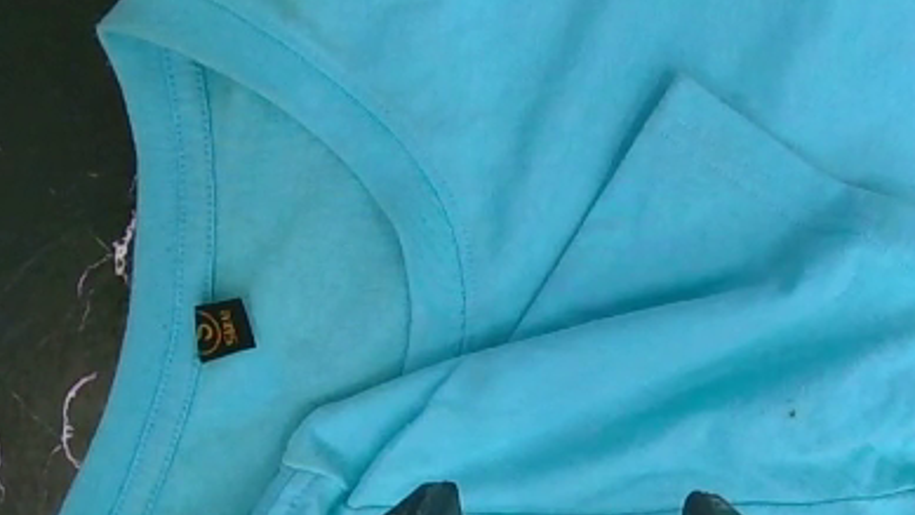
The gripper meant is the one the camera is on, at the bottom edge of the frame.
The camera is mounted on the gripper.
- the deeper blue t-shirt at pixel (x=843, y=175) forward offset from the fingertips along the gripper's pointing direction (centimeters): 16.4
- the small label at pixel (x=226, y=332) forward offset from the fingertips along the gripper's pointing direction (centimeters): 10.4
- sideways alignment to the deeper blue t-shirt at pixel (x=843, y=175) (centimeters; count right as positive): +8.5
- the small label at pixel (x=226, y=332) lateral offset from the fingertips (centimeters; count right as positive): -10.2
